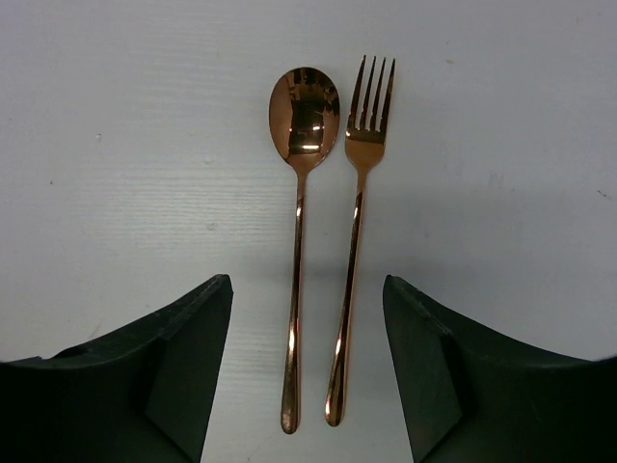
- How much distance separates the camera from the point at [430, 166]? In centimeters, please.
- Roughly 21.8 centimeters.
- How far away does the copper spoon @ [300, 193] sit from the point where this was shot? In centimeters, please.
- The camera is 22.0 centimeters from the copper spoon @ [300, 193].
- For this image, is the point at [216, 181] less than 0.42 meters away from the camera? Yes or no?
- yes
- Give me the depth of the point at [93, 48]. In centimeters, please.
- It's roughly 21.8 centimeters from the lens.
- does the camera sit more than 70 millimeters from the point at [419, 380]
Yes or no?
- yes
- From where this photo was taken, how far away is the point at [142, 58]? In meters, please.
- Depth: 0.219 meters.
